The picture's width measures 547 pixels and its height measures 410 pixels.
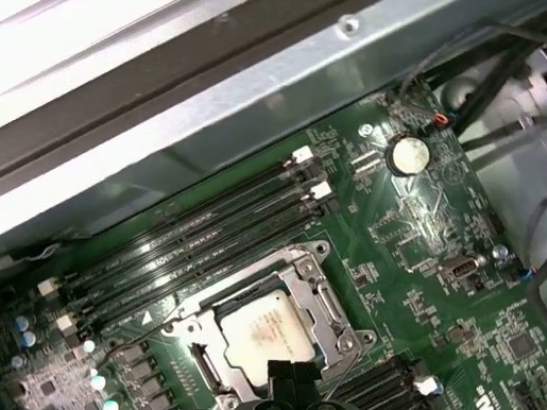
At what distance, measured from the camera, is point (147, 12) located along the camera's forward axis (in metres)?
0.246

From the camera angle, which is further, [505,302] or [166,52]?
[505,302]

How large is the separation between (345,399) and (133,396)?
4.55 inches

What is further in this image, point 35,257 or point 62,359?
point 62,359

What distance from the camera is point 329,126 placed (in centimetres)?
23.3

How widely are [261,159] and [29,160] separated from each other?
0.155m

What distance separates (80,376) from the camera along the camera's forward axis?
22.6 centimetres

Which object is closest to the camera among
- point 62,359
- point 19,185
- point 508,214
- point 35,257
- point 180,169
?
point 19,185

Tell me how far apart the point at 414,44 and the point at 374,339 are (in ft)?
0.497

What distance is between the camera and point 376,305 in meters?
0.234

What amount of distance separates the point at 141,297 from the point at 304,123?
12.9 centimetres

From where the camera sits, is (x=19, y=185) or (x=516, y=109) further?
(x=516, y=109)

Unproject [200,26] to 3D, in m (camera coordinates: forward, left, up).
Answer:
(0.081, 0.014, 0.035)

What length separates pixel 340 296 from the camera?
233 millimetres

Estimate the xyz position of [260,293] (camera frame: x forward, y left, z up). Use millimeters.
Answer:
(226, 7, -48)

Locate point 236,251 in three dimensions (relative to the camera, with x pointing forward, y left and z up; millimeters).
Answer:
(229, 20, -25)

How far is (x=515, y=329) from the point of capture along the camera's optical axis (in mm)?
237

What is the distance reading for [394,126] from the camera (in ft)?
0.772

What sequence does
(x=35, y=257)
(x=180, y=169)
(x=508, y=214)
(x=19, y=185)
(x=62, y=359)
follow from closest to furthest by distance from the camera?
(x=19, y=185)
(x=180, y=169)
(x=35, y=257)
(x=62, y=359)
(x=508, y=214)

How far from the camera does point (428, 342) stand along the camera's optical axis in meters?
0.235

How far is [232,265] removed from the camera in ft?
0.751

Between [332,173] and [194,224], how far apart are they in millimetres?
81

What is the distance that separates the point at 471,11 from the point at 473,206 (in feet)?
0.357
